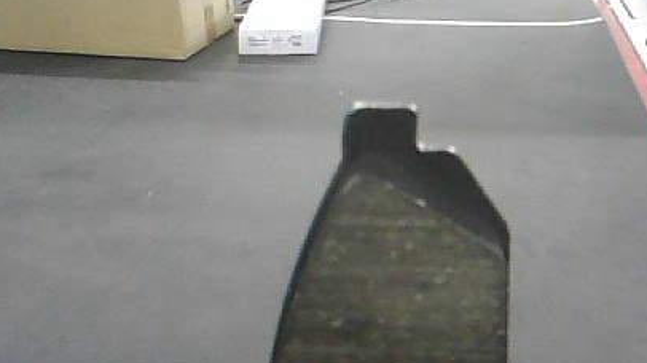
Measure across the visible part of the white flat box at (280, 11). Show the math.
Actual span ≈ 14.1 cm
Edges: (246, 11), (324, 11)
Apparent span = 324 − 246 = 78 px
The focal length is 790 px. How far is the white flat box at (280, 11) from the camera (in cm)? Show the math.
Depth = focal length × actual span / apparent span = 790 × 14.1 / 78 = 142.8 cm
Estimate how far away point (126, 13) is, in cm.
131.1
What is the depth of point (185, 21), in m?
1.318
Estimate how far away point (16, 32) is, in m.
1.366
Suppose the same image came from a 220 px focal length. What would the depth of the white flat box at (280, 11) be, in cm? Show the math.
Depth = focal length × actual span / apparent span = 220 × 14.1 / 78 = 39.8 cm
